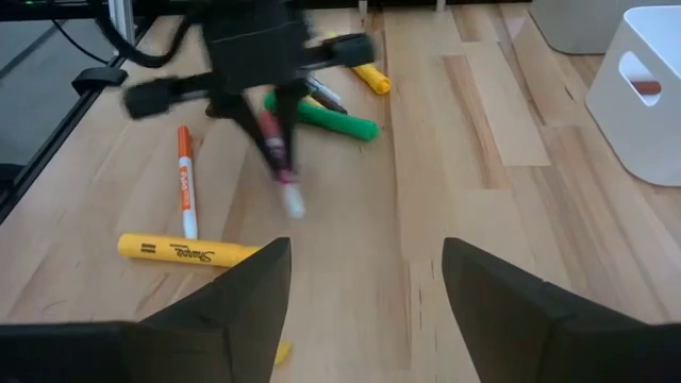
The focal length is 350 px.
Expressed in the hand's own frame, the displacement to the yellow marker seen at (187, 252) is 11.9 cm to the left, 7.1 cm down and 12.1 cm forward.
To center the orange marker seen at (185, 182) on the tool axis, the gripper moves 14.1 cm to the left and 3.9 cm down.
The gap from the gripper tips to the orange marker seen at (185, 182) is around 23.6 cm.
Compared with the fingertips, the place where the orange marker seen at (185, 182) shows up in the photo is higher.
